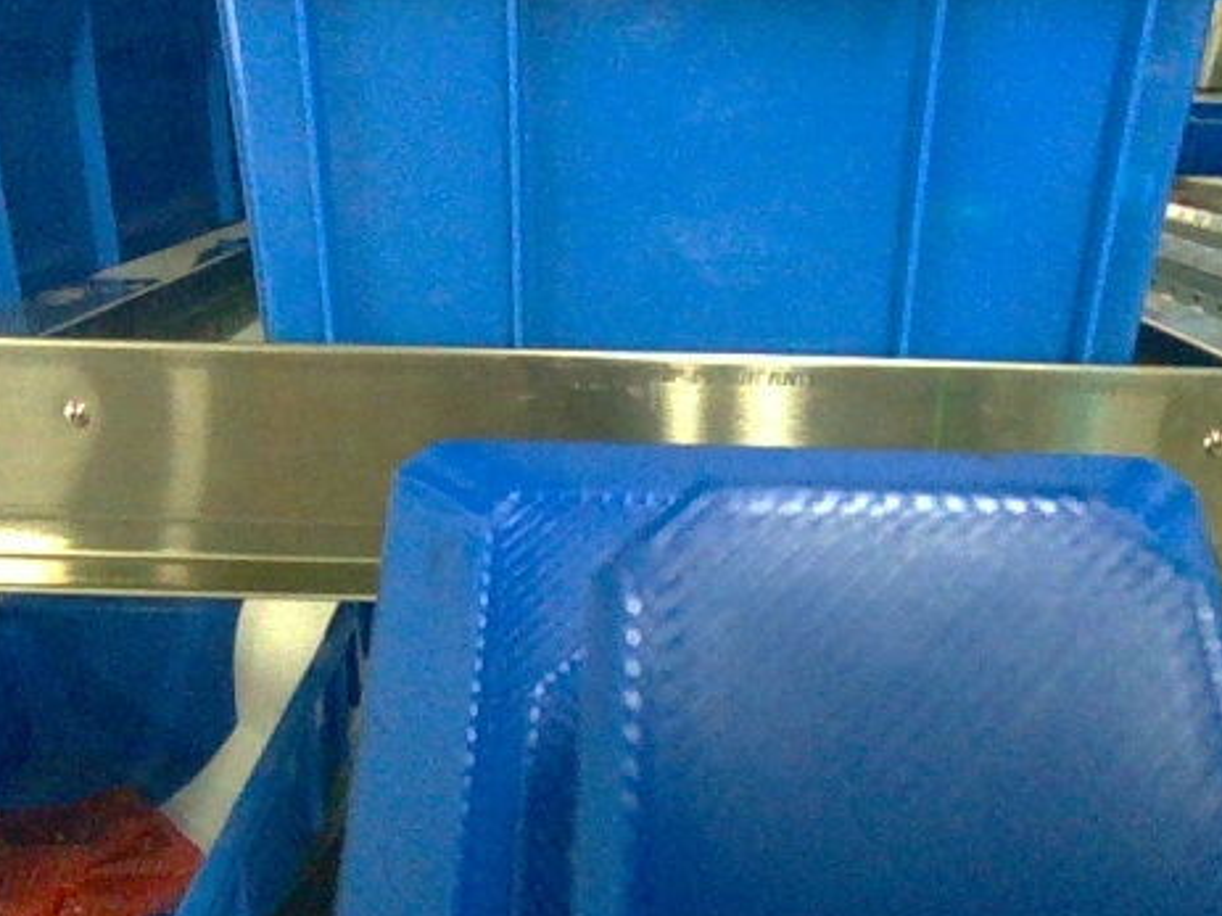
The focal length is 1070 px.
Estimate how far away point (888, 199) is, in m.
0.352
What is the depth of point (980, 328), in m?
0.374
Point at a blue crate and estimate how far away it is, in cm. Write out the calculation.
Position in the image: (563, 109)
Edge pixels: (235, 99), (1180, 123)
Apparent span = √((1180 - 235)² + (123 - 99)²) = 945 px
Real span ≈ 30.5 cm
Distance = focal length × real span / apparent span = 1070 × 30.5 / 945 = 34.5 cm
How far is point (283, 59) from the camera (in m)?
0.330
